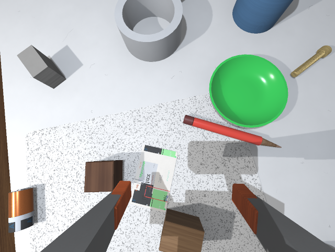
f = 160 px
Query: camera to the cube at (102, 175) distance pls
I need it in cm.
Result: Its depth is about 20.1 cm.
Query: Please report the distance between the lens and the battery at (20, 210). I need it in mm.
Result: Close to 212 mm.
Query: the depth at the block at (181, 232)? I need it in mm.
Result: Roughly 181 mm.
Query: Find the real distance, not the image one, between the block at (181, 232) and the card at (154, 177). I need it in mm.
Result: 77 mm or so.
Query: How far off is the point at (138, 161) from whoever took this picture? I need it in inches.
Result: Its depth is about 9.4 in.
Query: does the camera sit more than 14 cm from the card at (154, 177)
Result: Yep.
